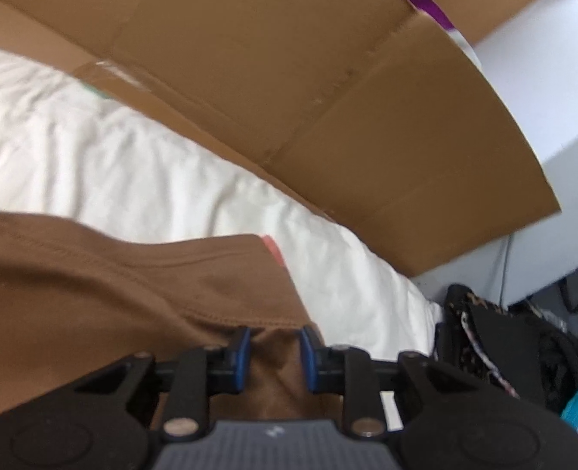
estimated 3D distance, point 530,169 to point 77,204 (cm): 33.8
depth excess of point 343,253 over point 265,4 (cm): 7.6
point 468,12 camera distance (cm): 38.0
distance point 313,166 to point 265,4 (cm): 15.3
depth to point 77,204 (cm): 15.0
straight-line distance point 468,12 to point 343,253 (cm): 49.3
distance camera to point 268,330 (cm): 14.3
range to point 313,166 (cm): 29.1
